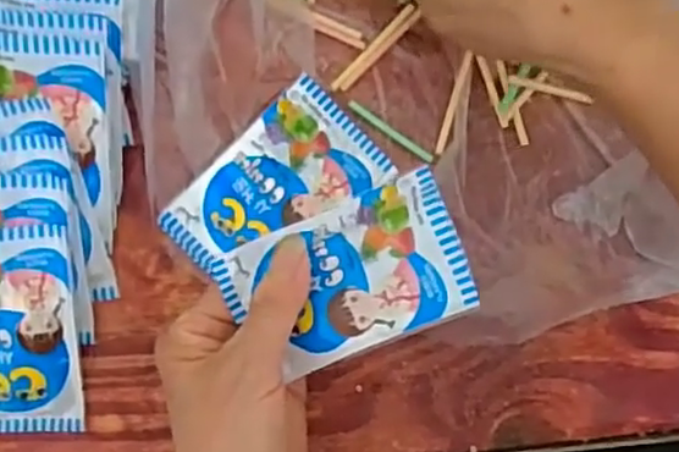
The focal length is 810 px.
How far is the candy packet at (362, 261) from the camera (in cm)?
34.1
